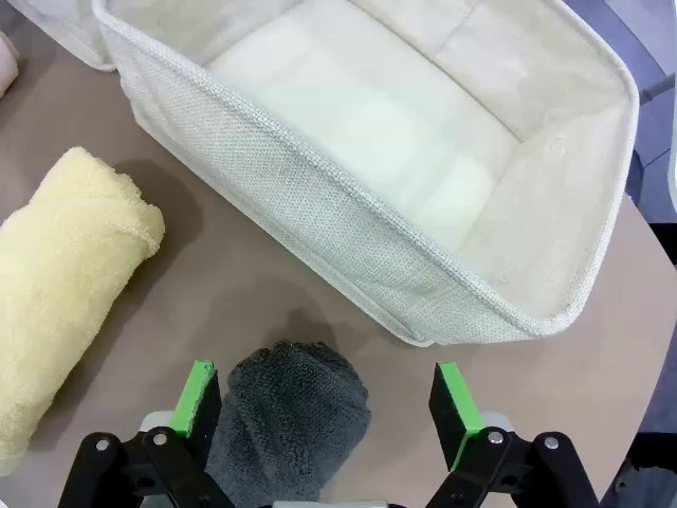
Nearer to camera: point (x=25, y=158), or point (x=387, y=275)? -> point (x=387, y=275)
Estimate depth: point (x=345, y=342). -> 0.246 metres
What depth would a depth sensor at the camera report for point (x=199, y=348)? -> 0.227 metres
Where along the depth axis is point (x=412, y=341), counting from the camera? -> 0.250 metres
